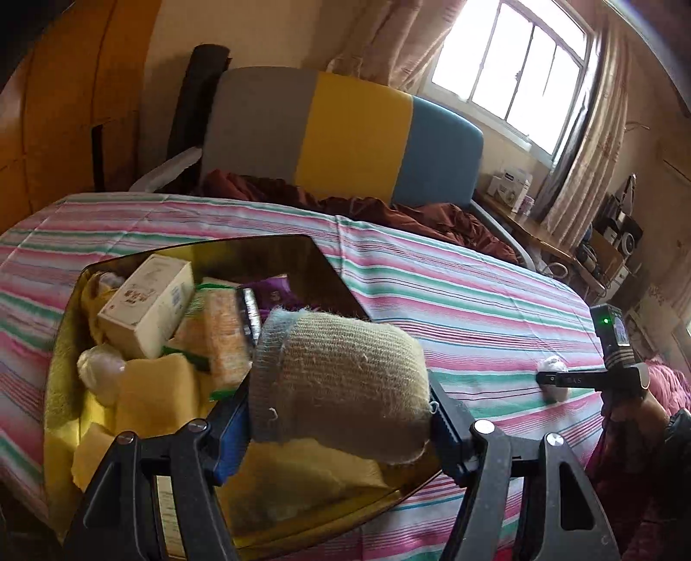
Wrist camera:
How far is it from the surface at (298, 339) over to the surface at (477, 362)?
Roughly 28.0 centimetres.
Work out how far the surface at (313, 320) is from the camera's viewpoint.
Roughly 10.1 centimetres.
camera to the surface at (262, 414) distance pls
Roughly 8.2 centimetres.
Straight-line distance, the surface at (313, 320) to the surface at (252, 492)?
Roughly 14.4 centimetres.
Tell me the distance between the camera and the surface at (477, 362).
Roughly 29.2 centimetres.
